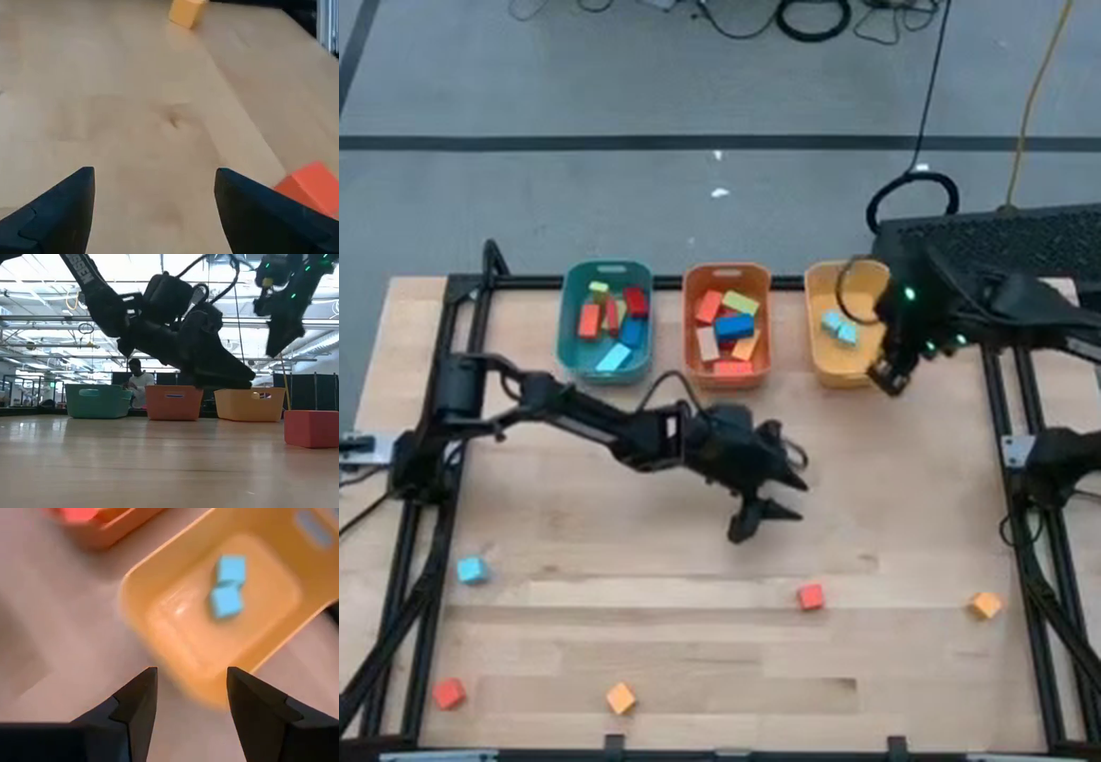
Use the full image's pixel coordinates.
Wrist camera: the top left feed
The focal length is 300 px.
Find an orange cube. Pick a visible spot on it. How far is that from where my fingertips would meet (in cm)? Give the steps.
Where the fingertips would meet: pixel (156, 185), depth ≈ 11.0 cm
Orange cube: pixel (187, 8), depth ≈ 32.9 cm
Ahead = object depth − fingertip depth = 32.9 − 11.0 = 21.9 cm
Right of the fingertips ≈ 5.5 cm
Down from the fingertips ≈ -15.8 cm
Straight-line distance = √(ahead² + right² + down²) = √(21.9² + 5.5² + (-15.8)²) = 27.6 cm
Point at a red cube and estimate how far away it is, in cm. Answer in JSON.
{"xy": [315, 189], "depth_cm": 17.3}
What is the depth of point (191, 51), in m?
0.311
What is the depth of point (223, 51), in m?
0.324
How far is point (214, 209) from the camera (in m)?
0.186
